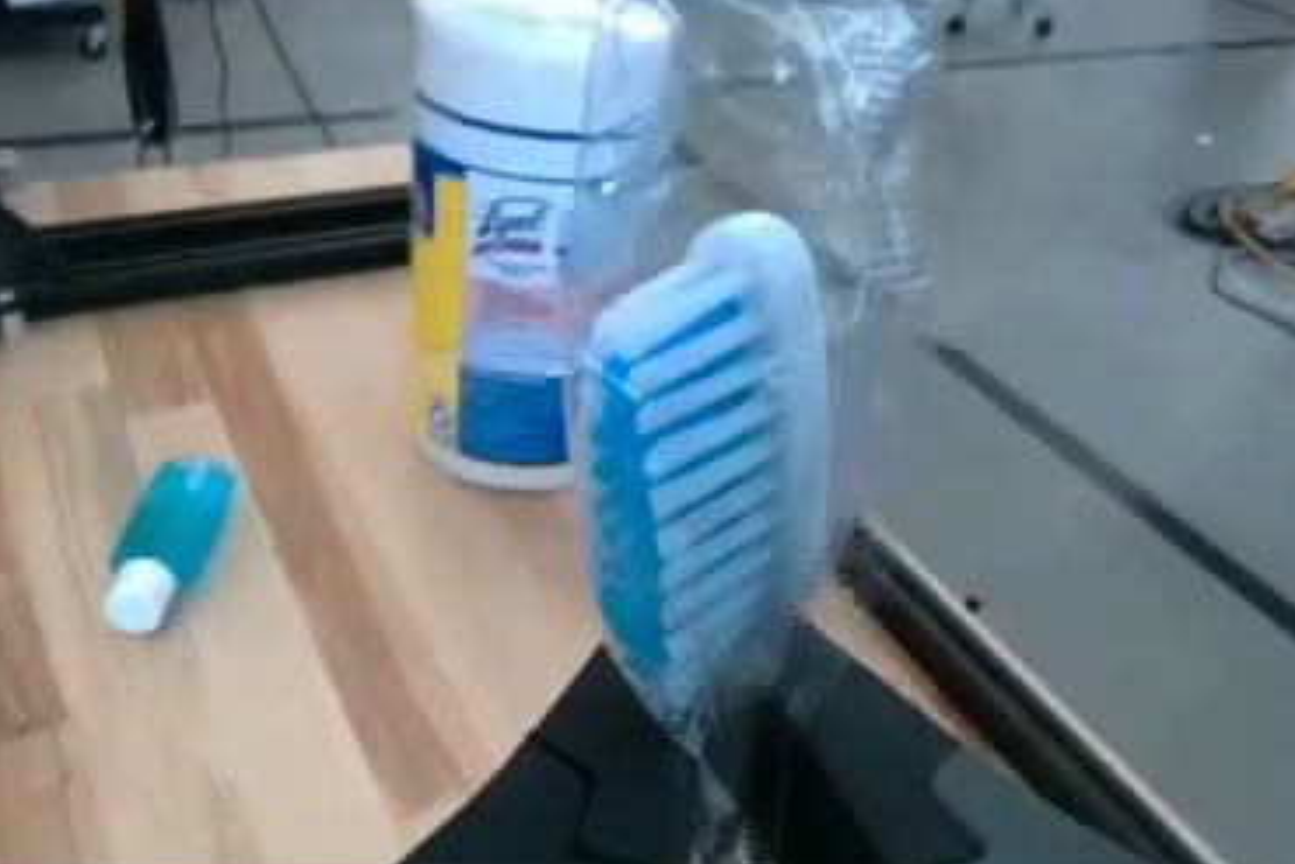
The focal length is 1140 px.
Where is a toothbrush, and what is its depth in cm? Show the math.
Pixel: (708, 344)
Opposite edges: (586, 465), (827, 465)
Apparent size = 827 − 586 = 241 px
Real size ≈ 1.8 cm
Depth = focal length × real size ÷ apparent size = 1140 × 1.8 ÷ 241 = 8.5 cm
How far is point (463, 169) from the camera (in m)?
0.454
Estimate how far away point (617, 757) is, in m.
0.073
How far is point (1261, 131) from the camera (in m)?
3.808
